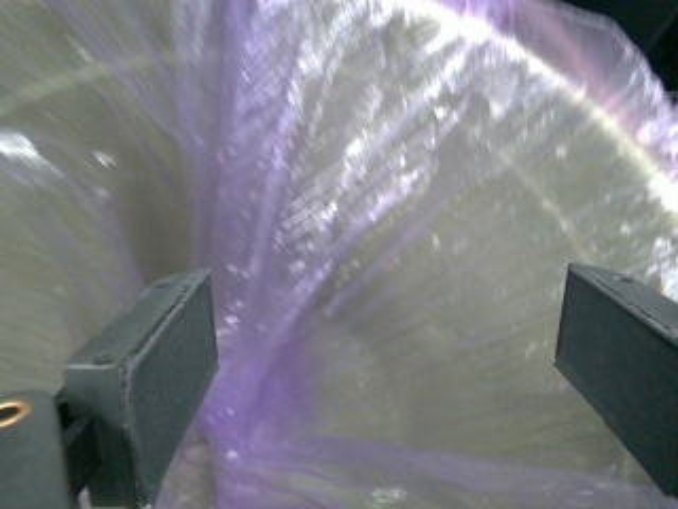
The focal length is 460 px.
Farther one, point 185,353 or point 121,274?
point 121,274
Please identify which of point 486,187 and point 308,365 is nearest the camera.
point 486,187
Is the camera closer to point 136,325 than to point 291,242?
yes
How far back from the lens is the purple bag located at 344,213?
0.156 meters
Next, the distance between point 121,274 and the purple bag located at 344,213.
0.086 meters
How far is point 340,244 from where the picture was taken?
0.158 meters
